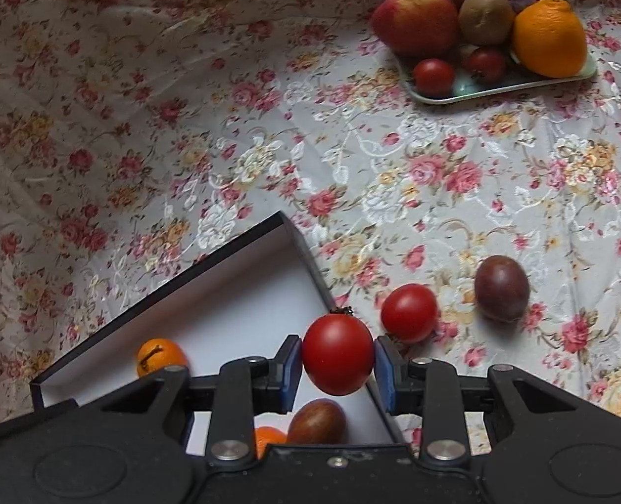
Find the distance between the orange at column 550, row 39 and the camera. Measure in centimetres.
19.8 centimetres
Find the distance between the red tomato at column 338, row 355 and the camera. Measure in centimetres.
12.0 centimetres
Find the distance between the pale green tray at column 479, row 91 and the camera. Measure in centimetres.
26.0 centimetres
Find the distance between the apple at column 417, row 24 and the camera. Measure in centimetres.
24.2 centimetres
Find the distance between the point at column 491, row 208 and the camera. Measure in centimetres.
22.7 centimetres
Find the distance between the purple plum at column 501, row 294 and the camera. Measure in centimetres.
18.1 centimetres
